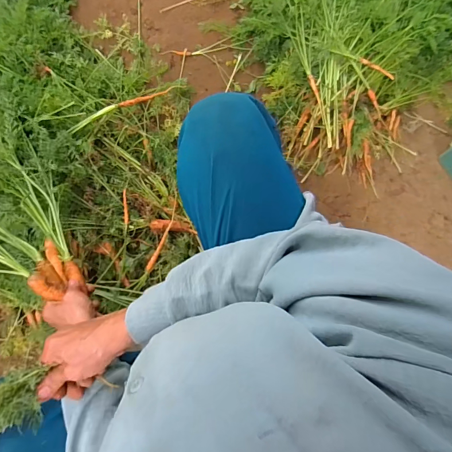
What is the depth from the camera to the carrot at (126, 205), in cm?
68.4
